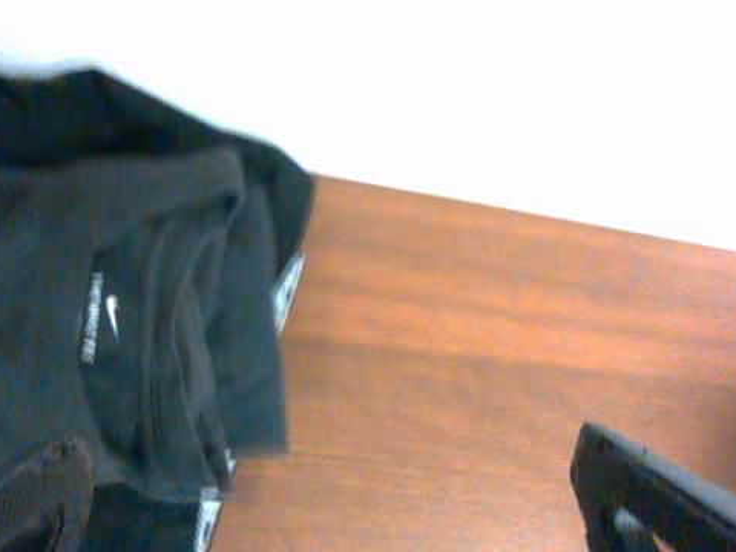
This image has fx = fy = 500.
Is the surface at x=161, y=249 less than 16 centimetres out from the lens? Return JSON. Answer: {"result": false}
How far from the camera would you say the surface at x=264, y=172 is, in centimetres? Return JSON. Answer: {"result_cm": 37.2}
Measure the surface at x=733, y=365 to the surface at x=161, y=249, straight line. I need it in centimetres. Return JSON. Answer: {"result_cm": 50.2}
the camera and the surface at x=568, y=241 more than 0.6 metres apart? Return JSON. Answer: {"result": false}
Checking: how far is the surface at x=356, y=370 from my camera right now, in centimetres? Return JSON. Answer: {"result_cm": 37.7}
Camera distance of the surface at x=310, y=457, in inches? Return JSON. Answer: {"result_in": 13.5}
